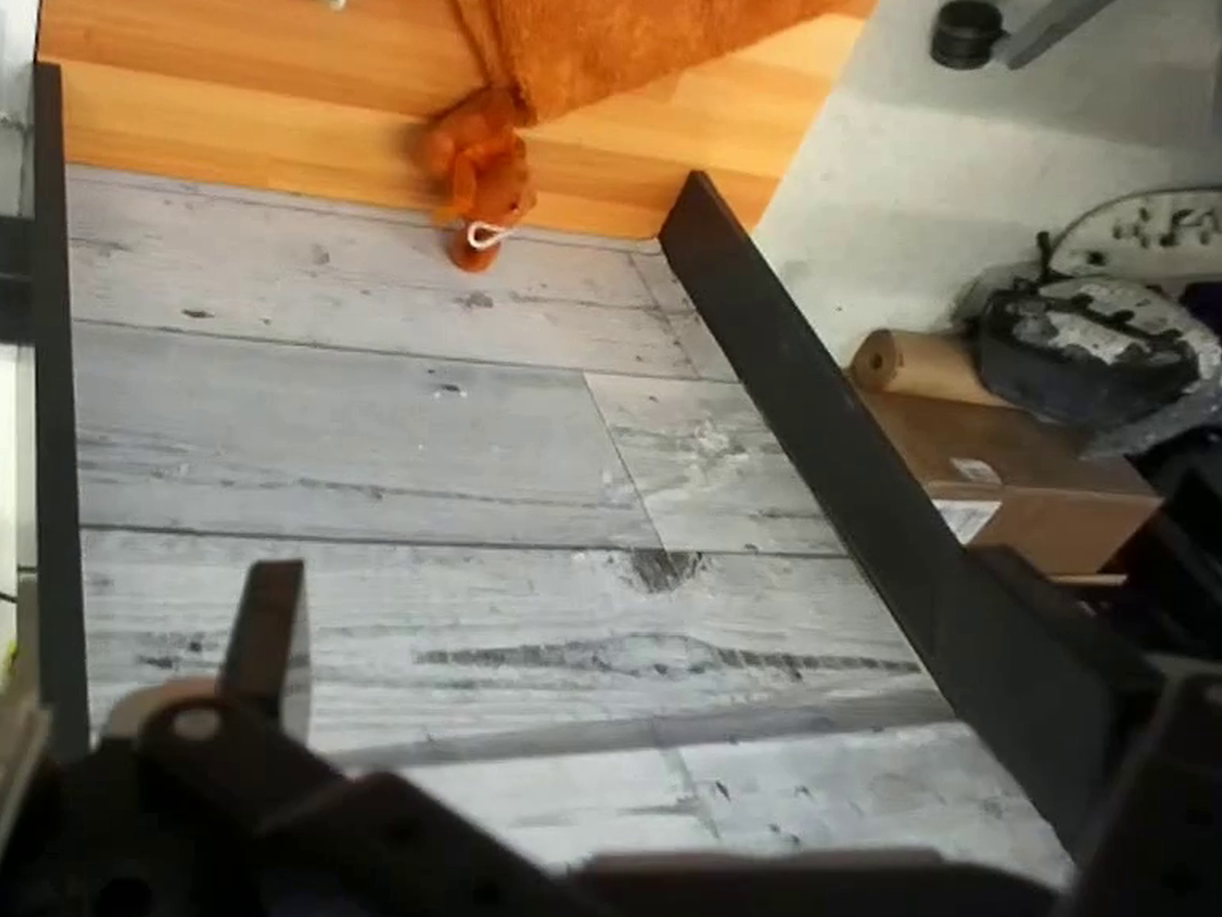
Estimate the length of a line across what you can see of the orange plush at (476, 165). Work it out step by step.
Real size ≈ 7.4 cm
Opposite edges: (464, 101), (495, 257)
Apparent size = sqrt((495 - 464)^2 + (257 - 101)^2) = 159 px
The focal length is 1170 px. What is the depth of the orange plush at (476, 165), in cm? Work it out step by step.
Distance from the camera = focal length * real size / apparent size = 1170 * 7.4 / 159 = 54.5 cm
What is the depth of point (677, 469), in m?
0.519
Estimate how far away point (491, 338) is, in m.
0.546
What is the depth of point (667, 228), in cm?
63.9
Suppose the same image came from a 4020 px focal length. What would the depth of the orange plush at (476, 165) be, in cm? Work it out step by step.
Distance from the camera = focal length * real size / apparent size = 4020 * 7.4 / 159 = 187.1 cm
